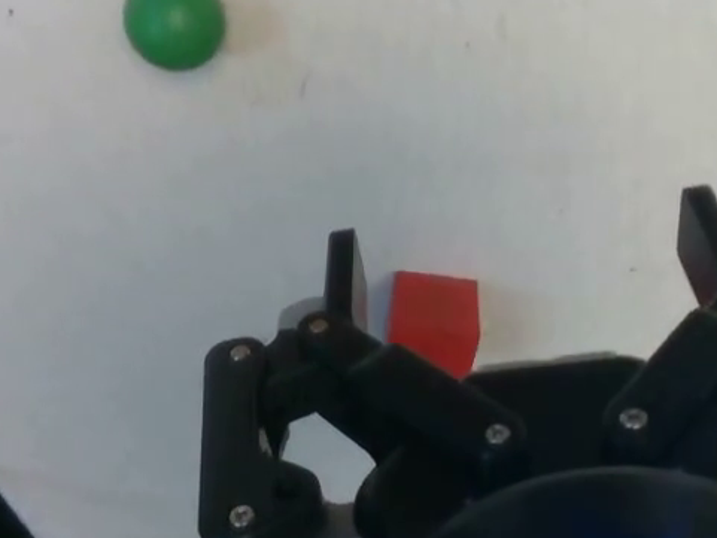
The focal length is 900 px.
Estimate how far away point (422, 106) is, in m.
0.450
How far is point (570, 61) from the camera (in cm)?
43.3
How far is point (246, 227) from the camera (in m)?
0.500
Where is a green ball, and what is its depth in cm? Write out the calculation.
Position in the image: (175, 23)
Edge pixels: (125, 27), (224, 27)
Size in the image = 224 - 125 = 99 px
True size ≈ 4.1 cm
Depth = focal length * true size / size in the image = 900 * 4.1 / 99 = 37.3 cm
